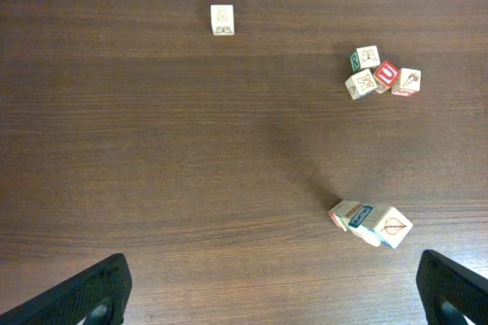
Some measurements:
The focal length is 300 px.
Relative to where the hand is now, is the pale block at (361, 83) left or right? Tell me briefly.
Right.

Along the tool's pointing axis, how far past the tip is the cube at (407, 86)? A rough figure will do. Tell me briefly.
Still 362 millimetres.

How far is the K-and-pineapple block at (364, 58) from the end of the gripper fingers? A rough figure will do. Tell me briefly.
roughly 398 millimetres

How far forward along the tool axis does the pale block at (361, 83) sit relative to the gripper's fingertips? A rough figure will do. Tell me briefly.
358 millimetres or so.

